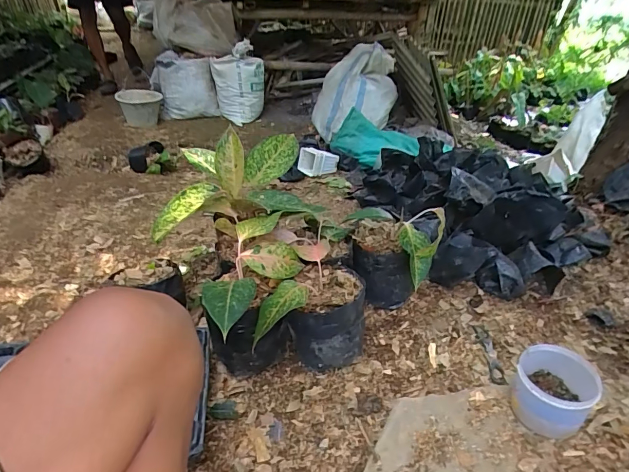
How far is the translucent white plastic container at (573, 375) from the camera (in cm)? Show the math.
Endpoints: (558, 345), (558, 438)
Actual size ≈ 16.3 cm
Size in pixels = 438 - 345 = 93 px
Focal length ≈ 400 px
Distance = focal length × actual size / size in pixels = 400 × 16.3 / 93 = 70.1 cm
